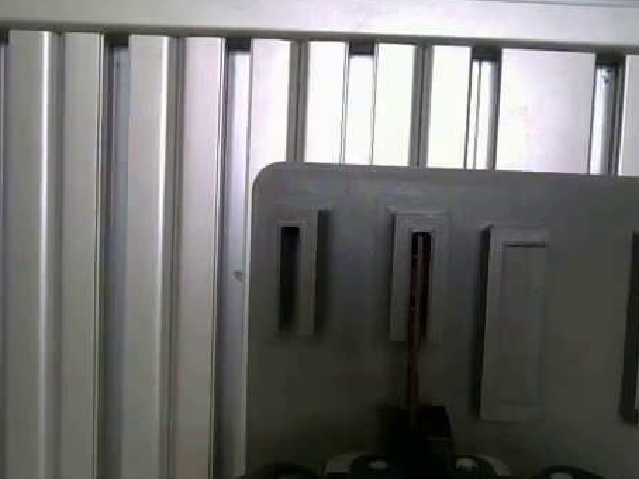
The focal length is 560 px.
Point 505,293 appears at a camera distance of 16.1 cm.
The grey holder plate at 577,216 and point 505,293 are 3.3 cm apart.
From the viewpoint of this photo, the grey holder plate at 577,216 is 16.4 cm away.
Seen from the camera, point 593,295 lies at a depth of 16.5 cm.
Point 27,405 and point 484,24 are 19.7 cm apart.
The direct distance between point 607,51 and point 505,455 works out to 13.3 cm.
